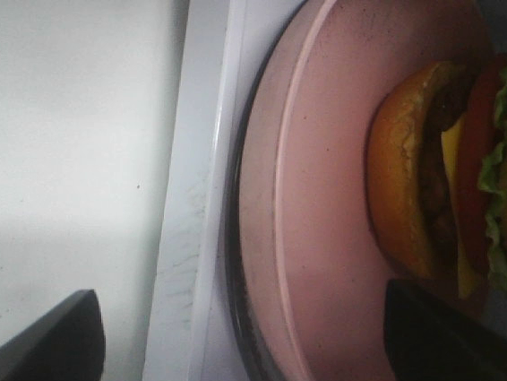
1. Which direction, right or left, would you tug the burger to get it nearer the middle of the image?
left
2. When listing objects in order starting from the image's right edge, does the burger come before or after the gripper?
before
